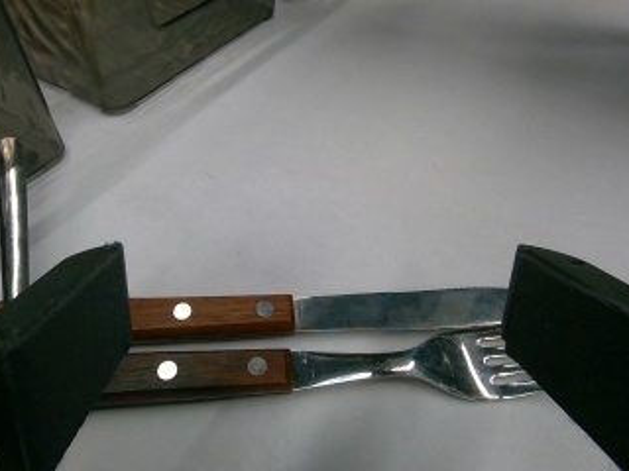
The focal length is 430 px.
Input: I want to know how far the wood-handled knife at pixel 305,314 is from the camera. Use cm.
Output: 14.6 cm.
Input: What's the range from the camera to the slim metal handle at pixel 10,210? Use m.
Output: 0.139 m.
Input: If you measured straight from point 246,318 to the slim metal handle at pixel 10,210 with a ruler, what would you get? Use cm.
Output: 9.1 cm.
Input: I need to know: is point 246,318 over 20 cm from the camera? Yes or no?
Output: No.
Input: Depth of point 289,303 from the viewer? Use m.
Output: 0.144 m.
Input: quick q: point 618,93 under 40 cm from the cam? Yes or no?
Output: Yes.
